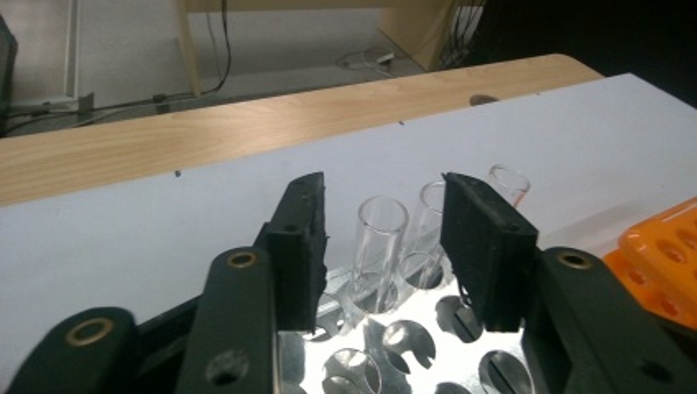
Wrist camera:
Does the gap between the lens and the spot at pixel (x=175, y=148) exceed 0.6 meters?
Nope
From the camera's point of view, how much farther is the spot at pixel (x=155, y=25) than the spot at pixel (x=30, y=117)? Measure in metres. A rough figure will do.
0.59 meters
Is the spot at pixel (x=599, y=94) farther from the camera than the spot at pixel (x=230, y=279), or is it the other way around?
The spot at pixel (x=599, y=94)
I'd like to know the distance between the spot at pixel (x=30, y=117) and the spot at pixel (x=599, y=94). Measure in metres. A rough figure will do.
1.68 meters
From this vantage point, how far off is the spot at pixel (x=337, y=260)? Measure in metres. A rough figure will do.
0.23 meters
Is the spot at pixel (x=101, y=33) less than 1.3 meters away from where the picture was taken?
Nope
